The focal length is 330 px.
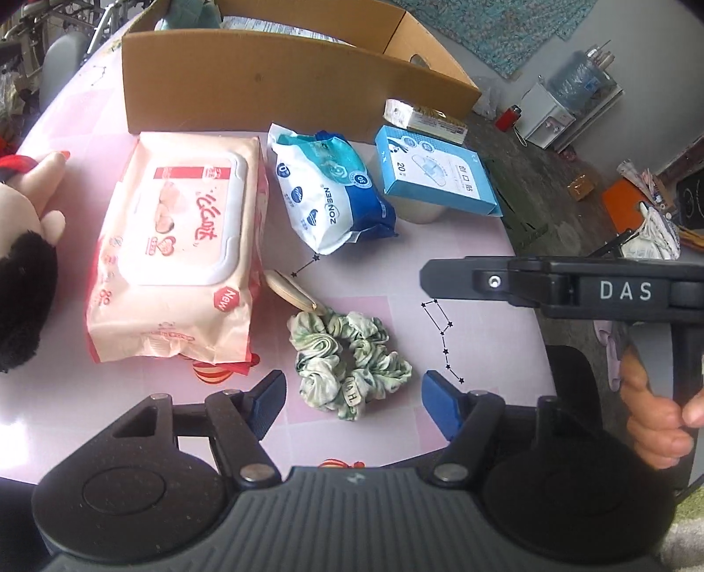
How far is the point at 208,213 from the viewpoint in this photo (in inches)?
7.64

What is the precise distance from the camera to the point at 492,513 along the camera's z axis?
0.046m

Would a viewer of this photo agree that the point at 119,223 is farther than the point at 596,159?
No

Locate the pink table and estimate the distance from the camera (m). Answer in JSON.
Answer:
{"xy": [484, 317], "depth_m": 0.322}

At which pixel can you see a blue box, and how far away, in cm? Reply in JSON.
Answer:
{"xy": [436, 172], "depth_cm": 27.0}

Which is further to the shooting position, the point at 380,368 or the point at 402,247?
the point at 402,247

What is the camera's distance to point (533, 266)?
0.130 meters

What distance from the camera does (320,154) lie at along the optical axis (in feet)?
0.848

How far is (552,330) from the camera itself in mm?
1116

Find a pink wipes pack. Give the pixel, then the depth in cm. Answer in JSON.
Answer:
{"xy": [176, 247], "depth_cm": 17.9}

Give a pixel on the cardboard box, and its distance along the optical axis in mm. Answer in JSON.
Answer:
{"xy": [286, 88], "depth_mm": 263}

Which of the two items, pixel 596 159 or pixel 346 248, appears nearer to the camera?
pixel 346 248

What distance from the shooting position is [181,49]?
189 mm

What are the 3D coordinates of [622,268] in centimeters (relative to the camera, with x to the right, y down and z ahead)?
(10.5, -1.3, 9.7)

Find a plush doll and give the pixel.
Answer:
(27, 273)

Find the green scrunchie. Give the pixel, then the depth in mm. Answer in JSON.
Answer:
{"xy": [348, 357], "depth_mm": 229}

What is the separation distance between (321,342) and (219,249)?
89mm

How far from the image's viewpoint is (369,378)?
0.714 ft

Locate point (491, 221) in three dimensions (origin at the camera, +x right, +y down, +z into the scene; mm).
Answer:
(178, -103, 393)

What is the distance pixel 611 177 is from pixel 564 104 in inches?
50.23

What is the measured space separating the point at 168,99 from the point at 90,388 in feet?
0.859

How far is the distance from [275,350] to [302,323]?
3.1cm

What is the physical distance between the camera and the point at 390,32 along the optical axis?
434 mm
